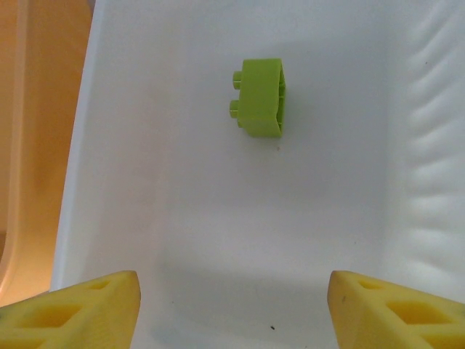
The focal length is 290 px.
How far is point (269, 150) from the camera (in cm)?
16.5
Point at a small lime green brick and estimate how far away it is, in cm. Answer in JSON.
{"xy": [257, 110], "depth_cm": 13.8}
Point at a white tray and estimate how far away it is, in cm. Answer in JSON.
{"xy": [233, 225], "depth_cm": 16.4}
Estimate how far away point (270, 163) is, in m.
0.164
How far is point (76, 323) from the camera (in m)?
0.060
